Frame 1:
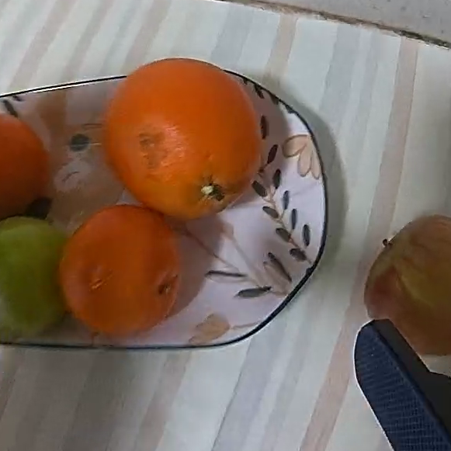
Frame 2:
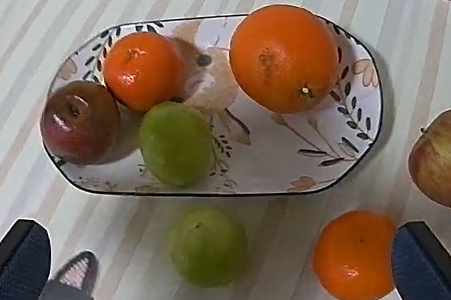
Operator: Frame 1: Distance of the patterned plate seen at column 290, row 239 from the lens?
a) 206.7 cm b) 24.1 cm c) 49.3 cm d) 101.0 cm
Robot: b) 24.1 cm
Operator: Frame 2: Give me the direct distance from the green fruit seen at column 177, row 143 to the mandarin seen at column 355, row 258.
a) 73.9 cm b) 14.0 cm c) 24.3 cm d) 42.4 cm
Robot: b) 14.0 cm
